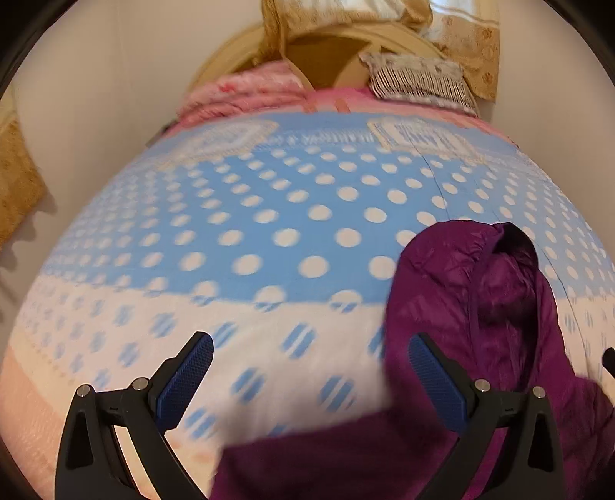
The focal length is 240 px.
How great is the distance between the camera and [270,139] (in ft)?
1.691

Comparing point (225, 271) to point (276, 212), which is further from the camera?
point (276, 212)

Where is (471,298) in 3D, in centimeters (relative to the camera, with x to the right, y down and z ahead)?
(13.6, 2.8, 16.5)

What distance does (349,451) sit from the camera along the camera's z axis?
0.119 meters

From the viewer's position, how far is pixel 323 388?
0.550ft

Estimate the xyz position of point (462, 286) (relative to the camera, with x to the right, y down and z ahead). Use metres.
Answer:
(0.132, 0.019, 0.173)

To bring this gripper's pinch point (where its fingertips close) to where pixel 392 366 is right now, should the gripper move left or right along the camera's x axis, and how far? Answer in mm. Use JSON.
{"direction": "right", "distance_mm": 60}

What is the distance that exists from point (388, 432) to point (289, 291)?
15.5 cm

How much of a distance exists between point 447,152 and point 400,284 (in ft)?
1.485

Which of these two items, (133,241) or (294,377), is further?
(133,241)

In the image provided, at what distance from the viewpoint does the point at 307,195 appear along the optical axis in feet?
1.096

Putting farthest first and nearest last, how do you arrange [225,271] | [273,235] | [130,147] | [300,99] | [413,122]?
1. [130,147]
2. [300,99]
3. [413,122]
4. [273,235]
5. [225,271]

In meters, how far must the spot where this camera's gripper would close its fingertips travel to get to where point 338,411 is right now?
0.083

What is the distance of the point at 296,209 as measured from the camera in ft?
1.033

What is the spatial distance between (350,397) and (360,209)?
0.230m

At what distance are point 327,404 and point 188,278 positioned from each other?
7.79 inches

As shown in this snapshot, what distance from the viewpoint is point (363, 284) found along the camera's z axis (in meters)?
0.230

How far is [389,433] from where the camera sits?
0.128 metres

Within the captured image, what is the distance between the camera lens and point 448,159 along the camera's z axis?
1.371 feet

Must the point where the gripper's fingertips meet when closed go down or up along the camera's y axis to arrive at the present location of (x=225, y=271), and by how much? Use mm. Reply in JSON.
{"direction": "up", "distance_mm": 27}

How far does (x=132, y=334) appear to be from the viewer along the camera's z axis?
20.1 centimetres

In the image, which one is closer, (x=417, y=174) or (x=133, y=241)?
(x=133, y=241)

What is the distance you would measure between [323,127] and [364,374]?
1.950 feet

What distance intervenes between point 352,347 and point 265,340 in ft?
0.246

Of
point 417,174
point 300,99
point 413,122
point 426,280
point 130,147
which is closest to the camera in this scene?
point 426,280

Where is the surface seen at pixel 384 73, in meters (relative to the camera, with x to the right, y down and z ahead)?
(0.353, -0.901, 0.803)

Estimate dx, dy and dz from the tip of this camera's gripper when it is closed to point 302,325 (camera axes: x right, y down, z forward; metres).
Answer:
(-0.006, 0.018, 0.074)
